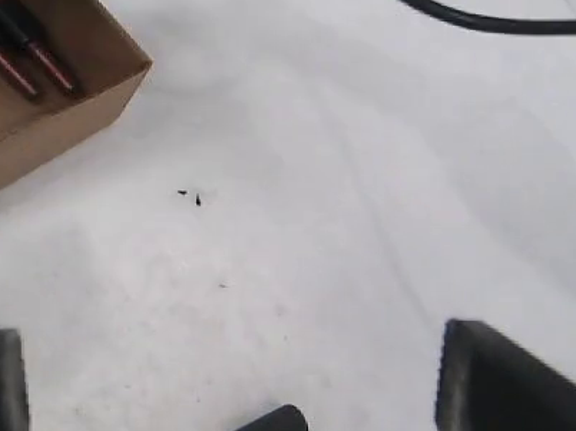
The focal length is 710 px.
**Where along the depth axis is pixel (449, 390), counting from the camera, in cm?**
11.8 cm

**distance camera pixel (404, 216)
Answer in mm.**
437 mm

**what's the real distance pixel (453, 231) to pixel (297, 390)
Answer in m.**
0.166 m

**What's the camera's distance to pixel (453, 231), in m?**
0.454 m

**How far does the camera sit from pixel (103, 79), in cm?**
33.4 cm

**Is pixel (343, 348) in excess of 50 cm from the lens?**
nope

